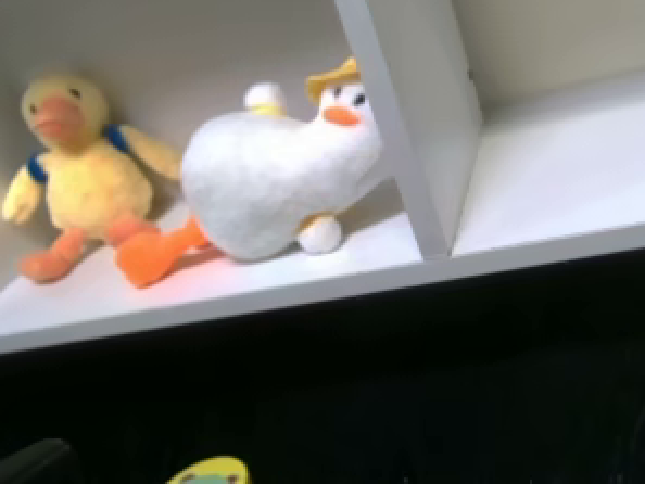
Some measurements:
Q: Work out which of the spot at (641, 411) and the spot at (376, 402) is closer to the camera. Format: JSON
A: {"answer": "spot at (641, 411)"}
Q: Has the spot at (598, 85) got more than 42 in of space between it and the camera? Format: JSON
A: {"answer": false}
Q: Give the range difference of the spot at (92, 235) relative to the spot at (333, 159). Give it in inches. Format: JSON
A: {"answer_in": 5.6}
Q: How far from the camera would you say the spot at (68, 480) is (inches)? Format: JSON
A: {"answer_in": 3.8}
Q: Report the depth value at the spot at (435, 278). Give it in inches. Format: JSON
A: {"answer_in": 12.6}
